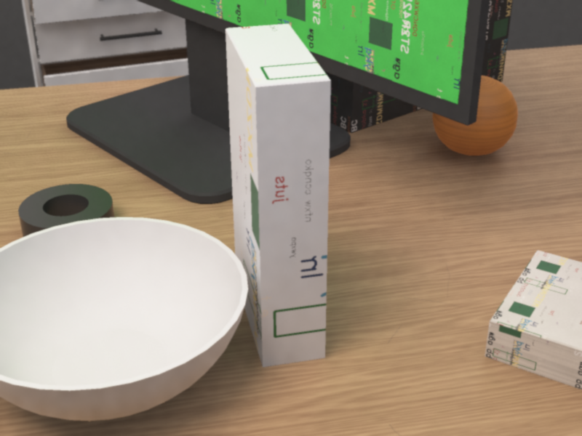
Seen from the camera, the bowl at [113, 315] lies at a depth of 52cm.
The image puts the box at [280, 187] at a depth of 43cm.
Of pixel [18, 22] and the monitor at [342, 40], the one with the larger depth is pixel [18, 22].
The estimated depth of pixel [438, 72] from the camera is 53cm.
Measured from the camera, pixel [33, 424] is 45cm away.
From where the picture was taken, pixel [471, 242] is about 60cm away.
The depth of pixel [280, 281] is 46cm.
